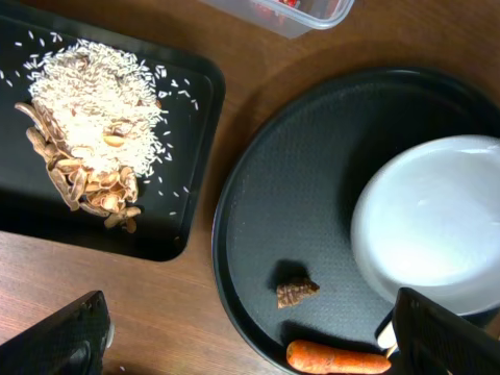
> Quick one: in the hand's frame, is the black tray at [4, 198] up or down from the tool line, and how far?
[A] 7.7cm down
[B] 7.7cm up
A
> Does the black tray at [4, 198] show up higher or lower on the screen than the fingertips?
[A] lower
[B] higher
B
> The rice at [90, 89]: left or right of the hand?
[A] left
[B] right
A
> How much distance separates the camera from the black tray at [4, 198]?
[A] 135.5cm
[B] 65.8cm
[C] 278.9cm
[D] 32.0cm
D
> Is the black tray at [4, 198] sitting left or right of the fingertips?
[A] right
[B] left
B
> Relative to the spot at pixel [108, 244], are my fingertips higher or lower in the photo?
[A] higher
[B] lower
B
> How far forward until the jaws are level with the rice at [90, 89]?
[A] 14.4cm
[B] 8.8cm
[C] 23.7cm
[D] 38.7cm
C
